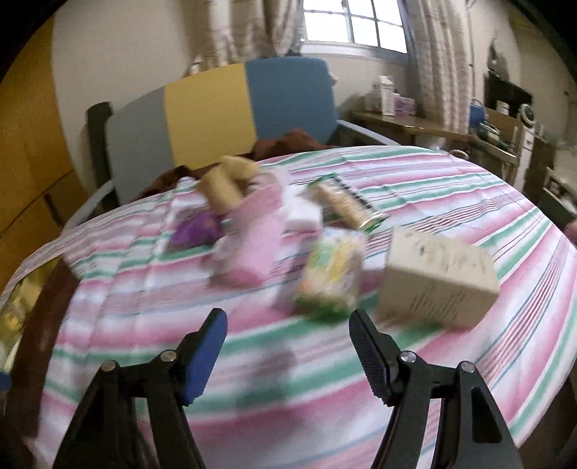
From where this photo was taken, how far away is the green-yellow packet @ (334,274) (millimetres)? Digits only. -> 184
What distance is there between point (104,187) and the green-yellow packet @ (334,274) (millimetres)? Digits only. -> 1132
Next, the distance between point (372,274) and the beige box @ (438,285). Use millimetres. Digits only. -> 77
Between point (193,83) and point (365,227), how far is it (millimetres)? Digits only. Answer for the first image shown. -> 986
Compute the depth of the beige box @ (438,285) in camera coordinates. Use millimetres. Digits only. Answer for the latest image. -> 131
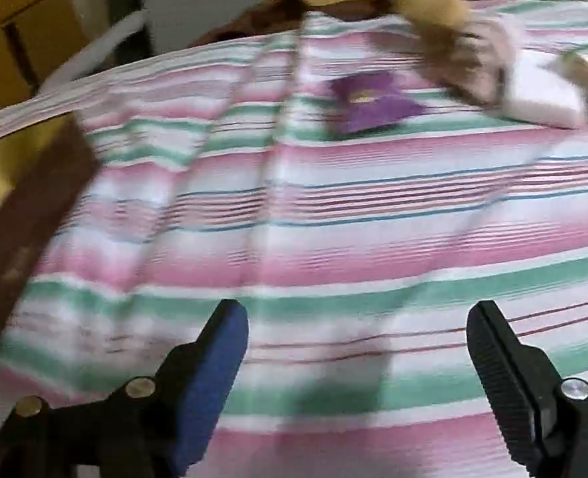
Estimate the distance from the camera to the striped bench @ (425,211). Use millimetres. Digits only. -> 204
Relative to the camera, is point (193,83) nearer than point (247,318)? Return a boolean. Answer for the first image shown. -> false
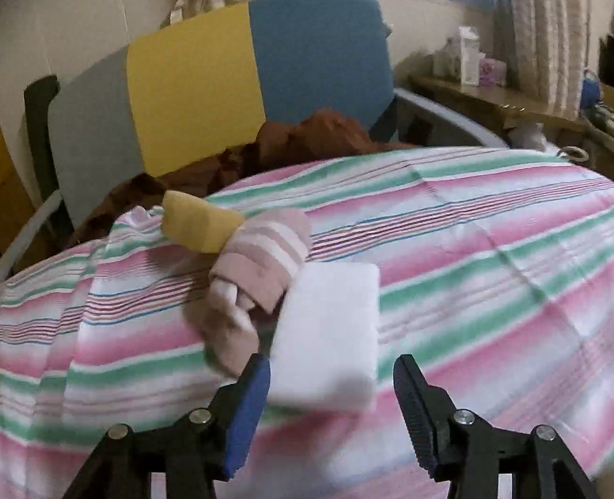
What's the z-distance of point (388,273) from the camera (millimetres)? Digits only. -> 200
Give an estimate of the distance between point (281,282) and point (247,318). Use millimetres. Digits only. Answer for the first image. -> 48
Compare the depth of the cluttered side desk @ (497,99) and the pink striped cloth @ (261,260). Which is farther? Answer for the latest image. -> cluttered side desk
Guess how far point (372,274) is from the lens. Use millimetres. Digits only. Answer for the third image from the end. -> 203
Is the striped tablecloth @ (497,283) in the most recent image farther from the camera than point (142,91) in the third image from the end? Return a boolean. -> false
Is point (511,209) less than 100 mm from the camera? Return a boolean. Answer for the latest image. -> false
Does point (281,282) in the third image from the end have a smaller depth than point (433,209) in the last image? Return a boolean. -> true
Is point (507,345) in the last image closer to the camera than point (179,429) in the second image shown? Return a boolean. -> false
